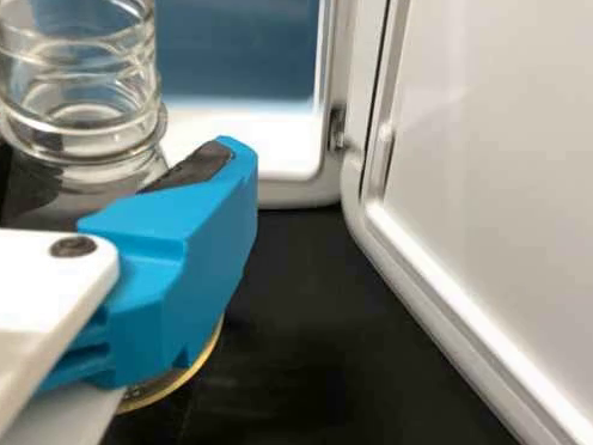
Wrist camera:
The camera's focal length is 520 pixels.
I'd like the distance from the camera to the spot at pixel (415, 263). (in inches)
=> Around 10.8 inches.
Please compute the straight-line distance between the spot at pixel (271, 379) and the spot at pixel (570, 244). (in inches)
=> Around 5.8 inches.
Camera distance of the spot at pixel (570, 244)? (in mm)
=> Around 183 millimeters.
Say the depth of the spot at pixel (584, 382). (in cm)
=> Around 18.9 centimeters.
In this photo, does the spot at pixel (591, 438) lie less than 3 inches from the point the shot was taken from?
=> No.
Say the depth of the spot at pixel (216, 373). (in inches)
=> Around 10.1 inches.
